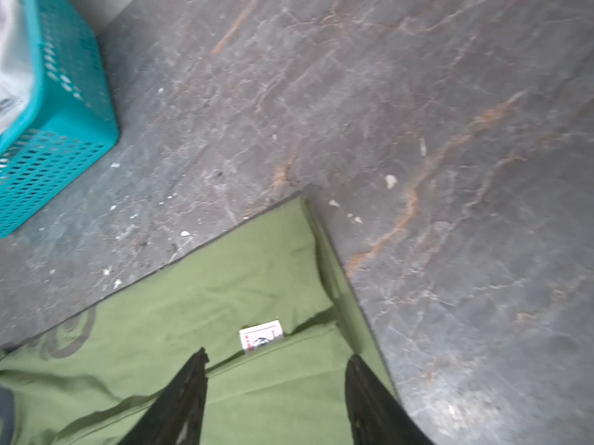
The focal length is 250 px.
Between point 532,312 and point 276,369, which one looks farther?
point 276,369

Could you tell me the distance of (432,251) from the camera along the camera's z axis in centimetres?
19.4

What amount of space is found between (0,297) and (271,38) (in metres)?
0.52

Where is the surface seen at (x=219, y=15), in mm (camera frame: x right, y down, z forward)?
(-92, -227, 287)

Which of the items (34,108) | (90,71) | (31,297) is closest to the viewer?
(34,108)

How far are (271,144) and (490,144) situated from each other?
17.6cm

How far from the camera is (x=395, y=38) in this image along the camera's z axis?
0.732 feet

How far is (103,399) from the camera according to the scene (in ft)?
0.86

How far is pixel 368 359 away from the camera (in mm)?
196

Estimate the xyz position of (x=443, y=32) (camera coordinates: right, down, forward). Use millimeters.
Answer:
(118, -144, 212)

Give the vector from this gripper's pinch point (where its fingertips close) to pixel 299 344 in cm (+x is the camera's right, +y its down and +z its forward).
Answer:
(0.8, 4.4, 11.3)

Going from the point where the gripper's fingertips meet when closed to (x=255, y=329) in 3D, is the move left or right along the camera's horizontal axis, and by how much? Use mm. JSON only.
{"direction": "left", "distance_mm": 32}

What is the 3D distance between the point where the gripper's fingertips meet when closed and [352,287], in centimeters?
12.2

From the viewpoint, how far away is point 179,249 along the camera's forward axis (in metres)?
0.26

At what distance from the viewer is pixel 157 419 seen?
6.1 cm

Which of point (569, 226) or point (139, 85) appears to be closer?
point (569, 226)

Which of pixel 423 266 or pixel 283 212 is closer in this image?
pixel 423 266

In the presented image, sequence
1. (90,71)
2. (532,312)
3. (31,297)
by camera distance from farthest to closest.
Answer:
(31,297)
(90,71)
(532,312)

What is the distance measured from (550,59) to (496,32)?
0.133 feet

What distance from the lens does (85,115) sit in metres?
0.26

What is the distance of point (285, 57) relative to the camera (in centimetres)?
25.3

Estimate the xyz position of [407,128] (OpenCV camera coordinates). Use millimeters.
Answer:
(89, -71, 210)

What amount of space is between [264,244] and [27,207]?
0.36 metres

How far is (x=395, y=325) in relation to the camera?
0.19 meters

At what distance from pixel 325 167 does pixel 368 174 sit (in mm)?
37

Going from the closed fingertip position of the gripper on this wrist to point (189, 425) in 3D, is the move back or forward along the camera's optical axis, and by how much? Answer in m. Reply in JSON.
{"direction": "back", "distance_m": 0.019}

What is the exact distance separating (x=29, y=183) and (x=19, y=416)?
27.9 centimetres
